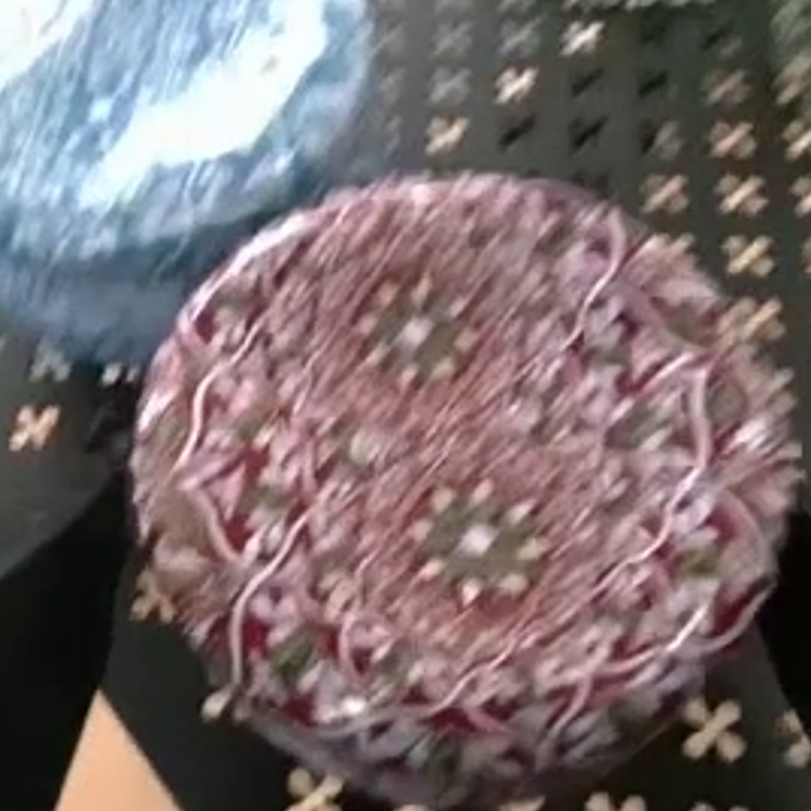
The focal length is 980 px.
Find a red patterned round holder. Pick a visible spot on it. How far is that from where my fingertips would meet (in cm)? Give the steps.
Where the fingertips would meet: at (440, 541), depth ≈ 11.0 cm
Red patterned round holder: at (467, 467), depth ≈ 8.9 cm
Forward = object depth - fingertip depth = 8.9 - 11.0 = -2.1 cm
Right of the fingertips ≈ 0.1 cm
Down from the fingertips ≈ -1.0 cm
Distance = √(forward² + right² + down²) = √((-2.1)² + 0.1² + (-1.0)²) = 2.3 cm
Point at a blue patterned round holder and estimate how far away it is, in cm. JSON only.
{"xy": [131, 86], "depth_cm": 11.0}
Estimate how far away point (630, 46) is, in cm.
15.6
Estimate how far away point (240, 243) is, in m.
0.104
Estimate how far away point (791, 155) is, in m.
0.143
